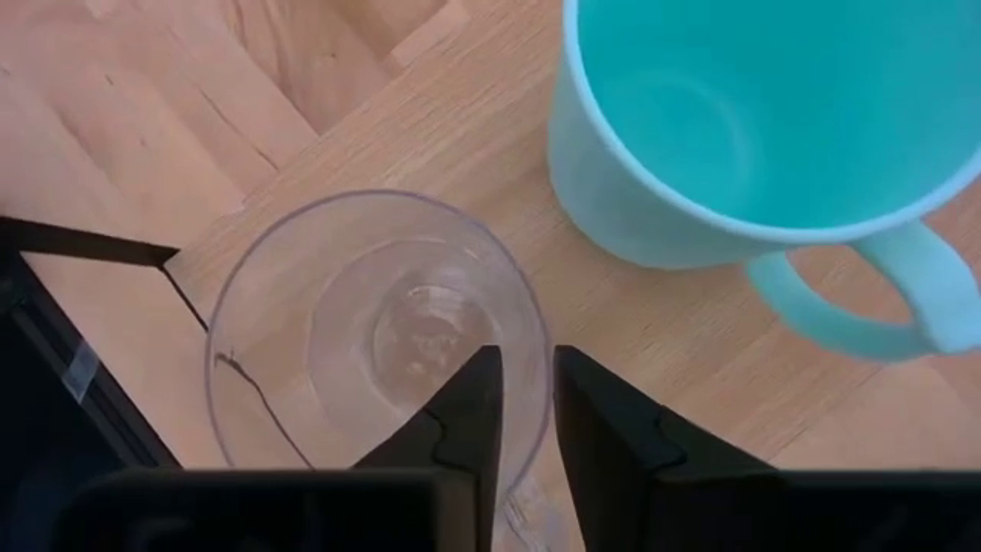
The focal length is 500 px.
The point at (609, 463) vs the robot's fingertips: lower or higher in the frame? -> The point at (609, 463) is lower in the frame.
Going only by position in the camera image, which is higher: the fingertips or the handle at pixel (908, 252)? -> The handle at pixel (908, 252) is higher in the camera image.
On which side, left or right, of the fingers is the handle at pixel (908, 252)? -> The answer is right.
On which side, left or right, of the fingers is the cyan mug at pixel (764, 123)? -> The answer is right.
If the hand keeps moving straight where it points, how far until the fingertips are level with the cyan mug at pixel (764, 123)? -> Looks like 7.5 centimetres.
